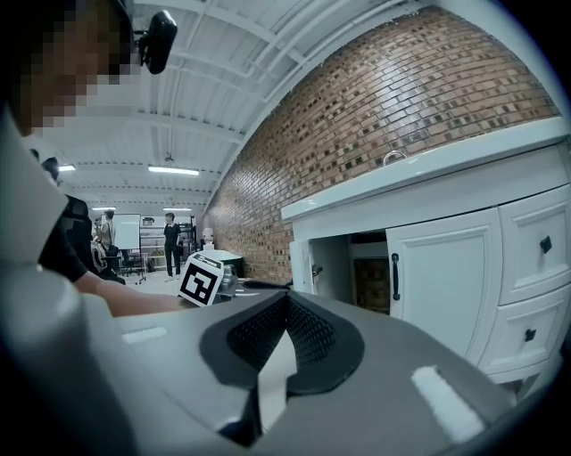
closer one (the spot at x=280, y=119, the open door at x=301, y=264):
the open door at x=301, y=264
closest to lens, the spot at x=305, y=245 or the spot at x=188, y=305:
the spot at x=188, y=305
depth at the spot at x=241, y=158:
93.8 in
the spot at x=371, y=296 or the spot at x=249, y=235 farther away:
the spot at x=249, y=235
depth at the spot at x=345, y=121:
31.6 in
